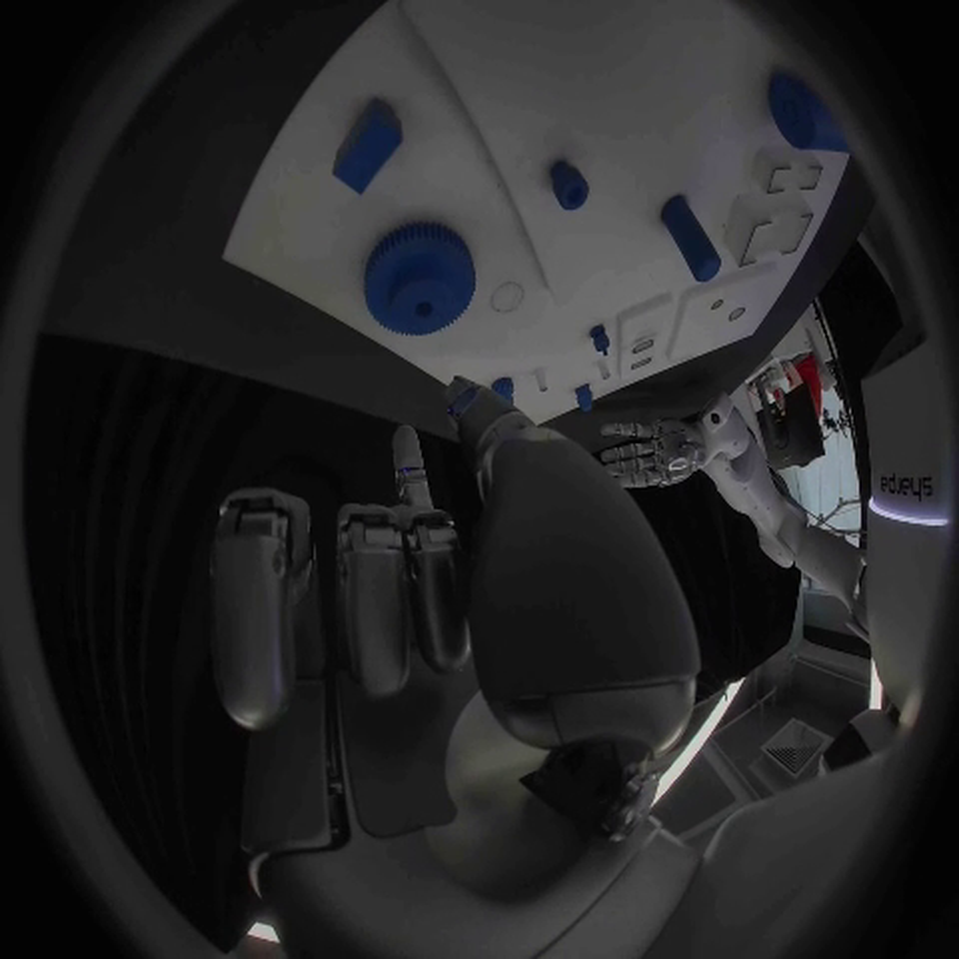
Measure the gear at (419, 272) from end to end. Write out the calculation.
Real span ≈ 5.0 cm
Edge pixels: (419, 222), (419, 334)
Apparent span = 334 - 222 = 112 px
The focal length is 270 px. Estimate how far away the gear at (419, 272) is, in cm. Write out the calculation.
Distance = focal length * real span / apparent span = 270 * 5.0 / 112 = 12.1 cm
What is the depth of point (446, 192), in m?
0.095
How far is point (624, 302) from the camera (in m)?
0.182
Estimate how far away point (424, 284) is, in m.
0.116
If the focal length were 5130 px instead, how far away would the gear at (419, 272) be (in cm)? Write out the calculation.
Distance = focal length * real span / apparent span = 5130 * 5.0 / 112 = 229.0 cm
